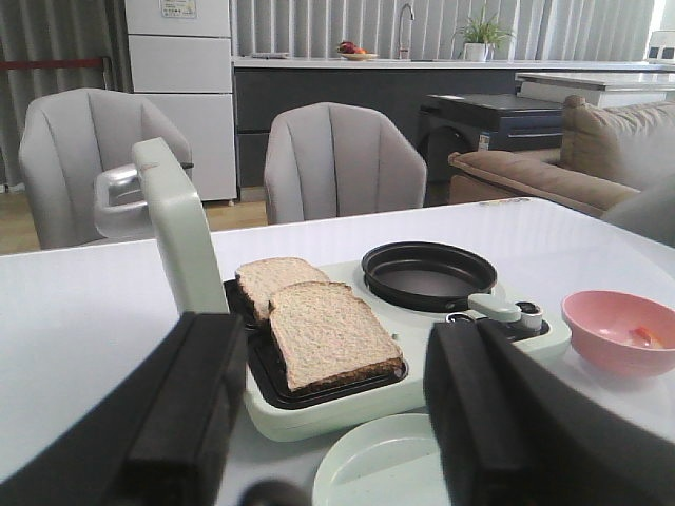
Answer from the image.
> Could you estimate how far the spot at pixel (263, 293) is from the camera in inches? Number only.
23
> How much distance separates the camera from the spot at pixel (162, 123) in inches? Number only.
66
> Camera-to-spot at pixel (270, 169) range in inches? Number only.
54
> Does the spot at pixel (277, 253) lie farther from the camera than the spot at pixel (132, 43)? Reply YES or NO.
NO
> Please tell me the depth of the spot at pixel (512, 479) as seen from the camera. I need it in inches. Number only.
3
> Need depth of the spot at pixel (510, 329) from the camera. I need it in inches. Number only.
21
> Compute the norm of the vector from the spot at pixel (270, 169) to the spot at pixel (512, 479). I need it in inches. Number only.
52
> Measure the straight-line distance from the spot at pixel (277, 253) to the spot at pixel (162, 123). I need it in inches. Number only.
40
